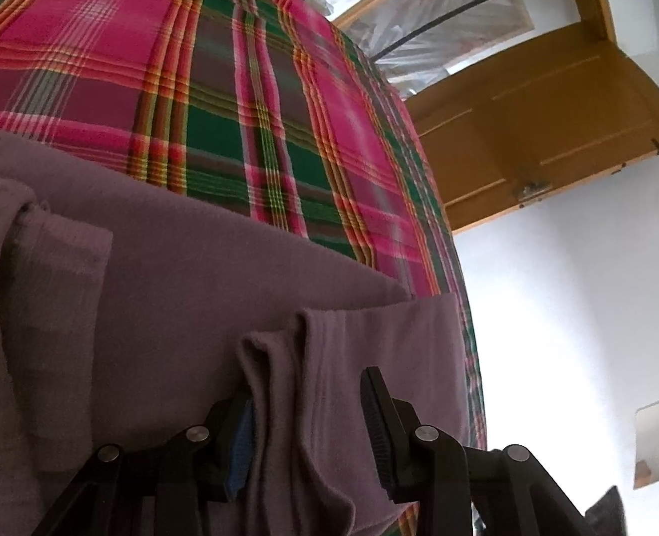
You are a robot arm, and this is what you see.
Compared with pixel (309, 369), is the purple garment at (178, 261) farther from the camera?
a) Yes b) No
b
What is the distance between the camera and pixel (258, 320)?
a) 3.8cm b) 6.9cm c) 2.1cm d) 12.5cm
d
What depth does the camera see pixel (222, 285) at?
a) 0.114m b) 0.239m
a
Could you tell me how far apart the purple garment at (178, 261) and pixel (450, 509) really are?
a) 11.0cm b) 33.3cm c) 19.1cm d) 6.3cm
a
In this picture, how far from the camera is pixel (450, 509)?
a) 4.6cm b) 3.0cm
a
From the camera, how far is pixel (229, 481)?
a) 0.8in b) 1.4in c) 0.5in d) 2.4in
d
